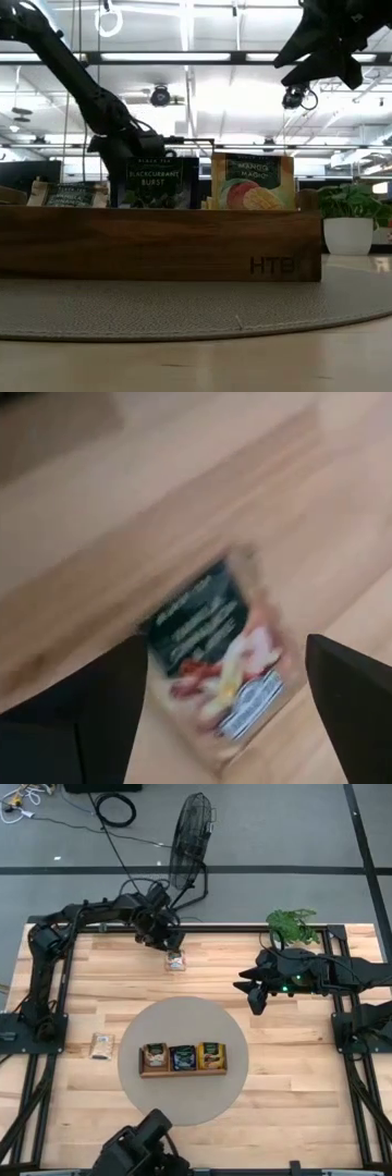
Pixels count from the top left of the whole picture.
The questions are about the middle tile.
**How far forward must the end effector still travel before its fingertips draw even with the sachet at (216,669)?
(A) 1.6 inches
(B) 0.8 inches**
B

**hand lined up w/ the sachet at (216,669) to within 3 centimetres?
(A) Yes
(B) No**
A

